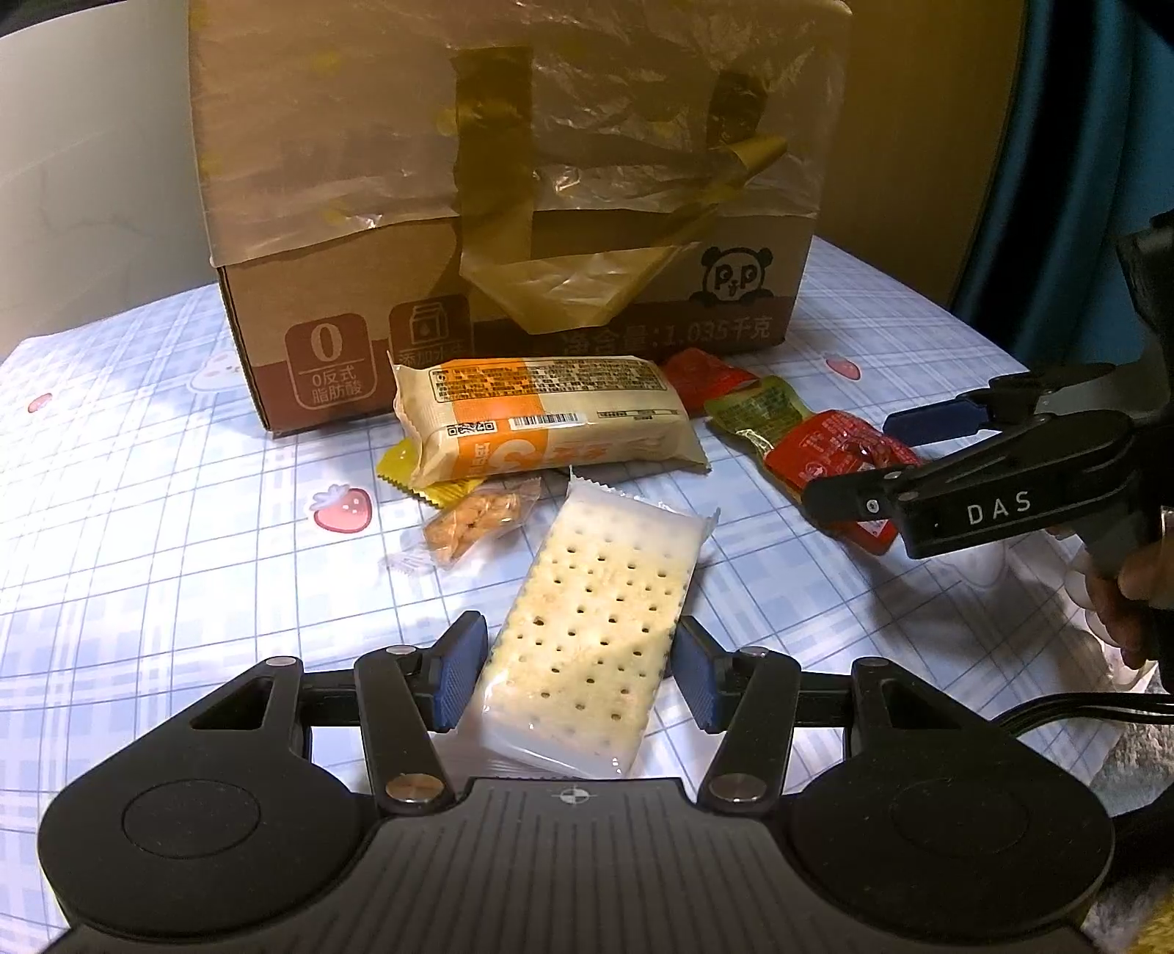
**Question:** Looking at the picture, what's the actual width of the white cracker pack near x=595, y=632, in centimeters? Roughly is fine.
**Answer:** 4 cm.

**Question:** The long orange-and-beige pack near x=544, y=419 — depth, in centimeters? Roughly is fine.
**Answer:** 19 cm.

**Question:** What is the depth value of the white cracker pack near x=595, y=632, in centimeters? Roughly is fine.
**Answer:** 14 cm.

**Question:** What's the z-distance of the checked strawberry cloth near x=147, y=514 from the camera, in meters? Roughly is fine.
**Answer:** 0.19 m.

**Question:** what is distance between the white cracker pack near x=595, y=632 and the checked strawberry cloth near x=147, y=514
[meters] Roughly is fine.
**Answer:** 0.20 m.

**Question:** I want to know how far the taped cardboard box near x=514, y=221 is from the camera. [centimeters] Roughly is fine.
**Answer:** 19 cm.

